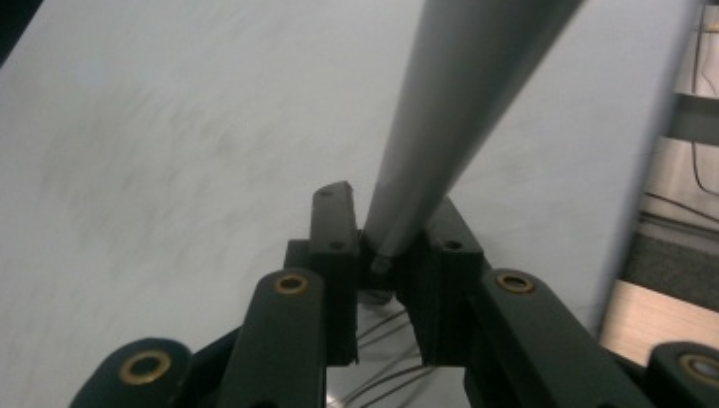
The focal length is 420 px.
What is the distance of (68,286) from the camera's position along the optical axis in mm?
180

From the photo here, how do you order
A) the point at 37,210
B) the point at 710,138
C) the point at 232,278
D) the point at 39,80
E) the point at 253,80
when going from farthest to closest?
the point at 710,138, the point at 39,80, the point at 37,210, the point at 253,80, the point at 232,278

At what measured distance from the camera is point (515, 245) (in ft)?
0.37

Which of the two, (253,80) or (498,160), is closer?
(498,160)

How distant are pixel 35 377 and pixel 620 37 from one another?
24.5 cm

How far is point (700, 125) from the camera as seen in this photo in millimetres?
1369

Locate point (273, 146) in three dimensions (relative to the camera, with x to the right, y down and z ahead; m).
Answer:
(-0.033, -0.022, 0.158)

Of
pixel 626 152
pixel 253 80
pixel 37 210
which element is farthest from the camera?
pixel 37 210

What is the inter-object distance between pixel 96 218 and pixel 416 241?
0.17m

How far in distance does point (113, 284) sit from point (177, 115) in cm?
7.8

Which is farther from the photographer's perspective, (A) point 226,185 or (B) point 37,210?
(B) point 37,210

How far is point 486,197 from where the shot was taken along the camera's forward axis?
4.70 inches

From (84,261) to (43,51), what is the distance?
0.19 metres

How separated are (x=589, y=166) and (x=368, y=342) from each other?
0.07m

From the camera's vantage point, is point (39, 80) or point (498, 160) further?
point (39, 80)

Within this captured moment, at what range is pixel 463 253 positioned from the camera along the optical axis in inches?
2.94

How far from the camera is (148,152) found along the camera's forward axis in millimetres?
189

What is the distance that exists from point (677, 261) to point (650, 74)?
143.7cm

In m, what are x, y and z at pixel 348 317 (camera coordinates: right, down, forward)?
(-0.002, 0.021, 0.077)

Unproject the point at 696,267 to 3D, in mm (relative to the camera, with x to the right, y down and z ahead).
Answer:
(954, 178, 1241)

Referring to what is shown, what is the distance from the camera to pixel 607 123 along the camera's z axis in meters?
0.11

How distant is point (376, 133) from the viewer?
0.14 meters

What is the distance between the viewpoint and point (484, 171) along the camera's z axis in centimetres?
12.2
